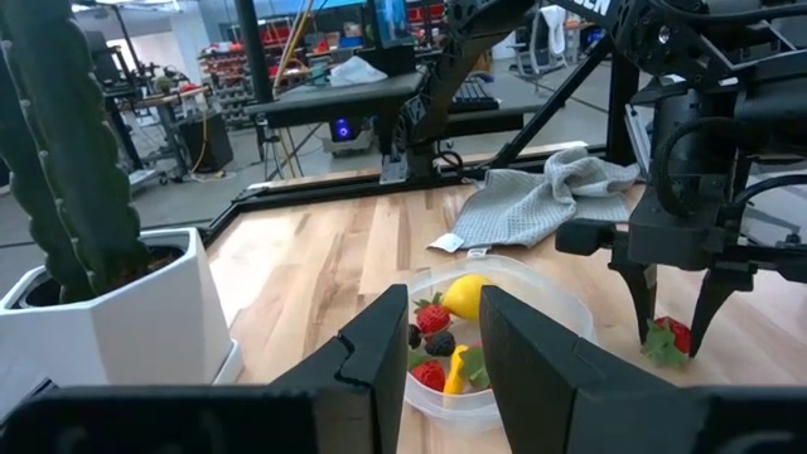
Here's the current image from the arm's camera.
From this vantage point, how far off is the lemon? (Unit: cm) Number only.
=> 39
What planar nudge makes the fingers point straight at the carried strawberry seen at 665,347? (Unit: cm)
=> 20 to the right / 15 down
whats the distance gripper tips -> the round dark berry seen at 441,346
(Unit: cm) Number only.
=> 27
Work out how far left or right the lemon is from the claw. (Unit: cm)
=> 4 to the right
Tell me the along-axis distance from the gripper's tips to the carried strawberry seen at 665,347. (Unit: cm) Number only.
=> 19
